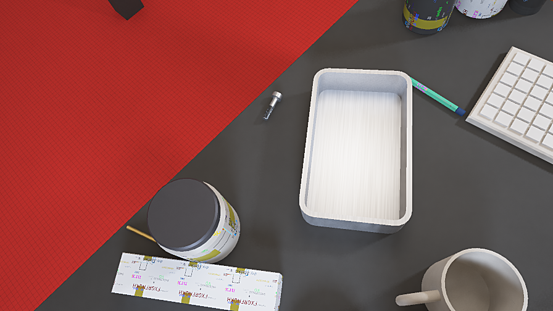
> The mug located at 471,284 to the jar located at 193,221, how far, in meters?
0.308 metres.
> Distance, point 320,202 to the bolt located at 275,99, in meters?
0.159 metres.
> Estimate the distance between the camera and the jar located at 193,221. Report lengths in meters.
0.372 metres.
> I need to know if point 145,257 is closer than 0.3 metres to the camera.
No.
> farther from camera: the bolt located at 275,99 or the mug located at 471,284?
The bolt.
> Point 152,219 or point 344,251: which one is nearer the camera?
Point 152,219.
